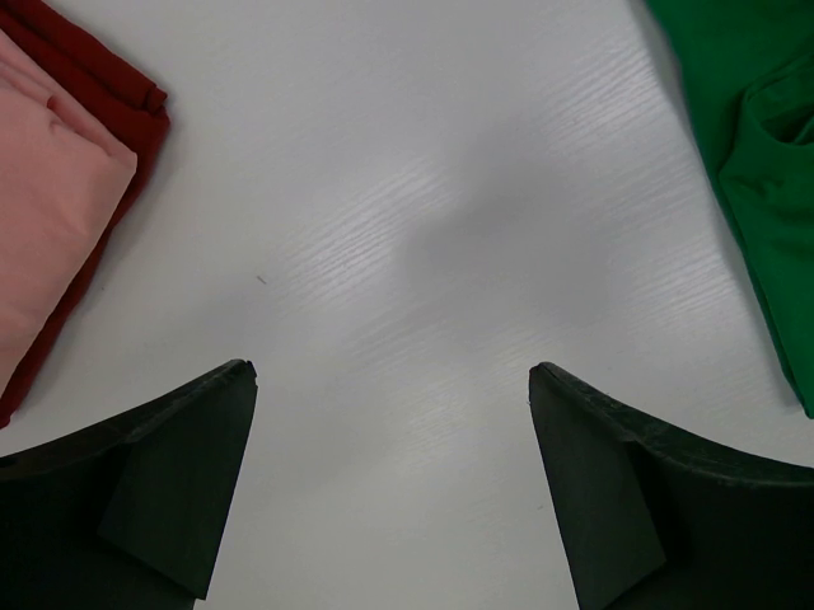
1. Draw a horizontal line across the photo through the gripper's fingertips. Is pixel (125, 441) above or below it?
below
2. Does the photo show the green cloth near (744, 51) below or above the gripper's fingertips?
above
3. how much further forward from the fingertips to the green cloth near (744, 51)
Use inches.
6.5 inches
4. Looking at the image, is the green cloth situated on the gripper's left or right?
right
